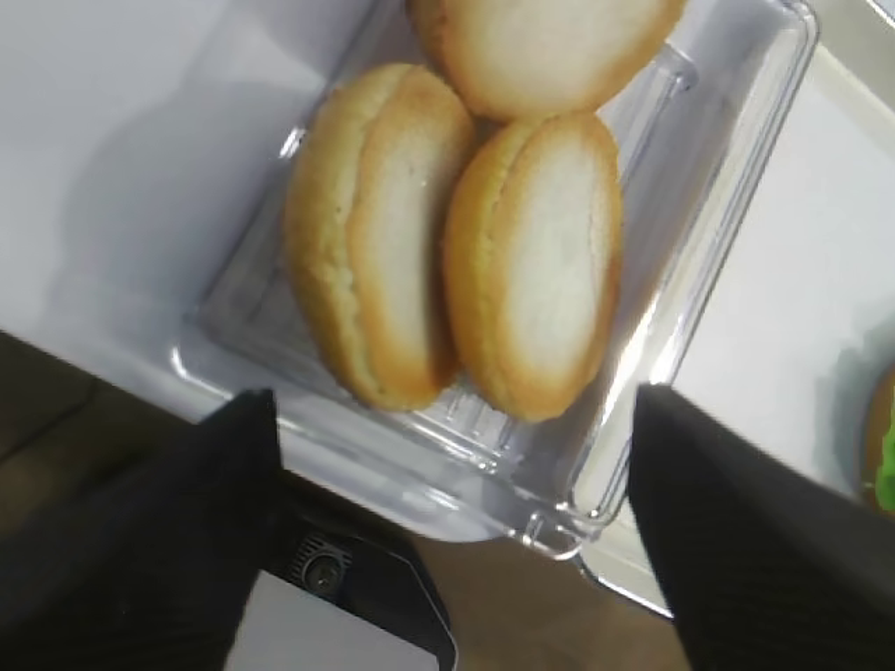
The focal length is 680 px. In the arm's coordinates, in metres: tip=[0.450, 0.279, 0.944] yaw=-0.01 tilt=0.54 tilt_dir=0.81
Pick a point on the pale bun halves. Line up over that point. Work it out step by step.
Pale bun halves: at (462, 252)
Spot straight below the gripper: (318, 393)
Error right in the picture ≈ 0.025 m
Error up in the picture ≈ 0.042 m
Picture right, in the arm's axes = (cos(yaw), sin(yaw)) = (cos(-0.01), sin(-0.01)) = (1.000, -0.010)
Picture up, in the arm's axes = (-sin(yaw), cos(yaw)) = (0.010, 1.000)
Move = error right · picture right + error up · picture up = 0.025 · (1.000, -0.010) + 0.042 · (0.010, 1.000) = (0.025, 0.042) m
New position = tip + move = (0.450, 0.279) + (0.025, 0.042) = (0.475, 0.321) m
Length of the move = √(0.025² + 0.042²) = 0.049 m
Lined up before the move (within 0.02 m)? 0.049 ≥ 0.02, so no
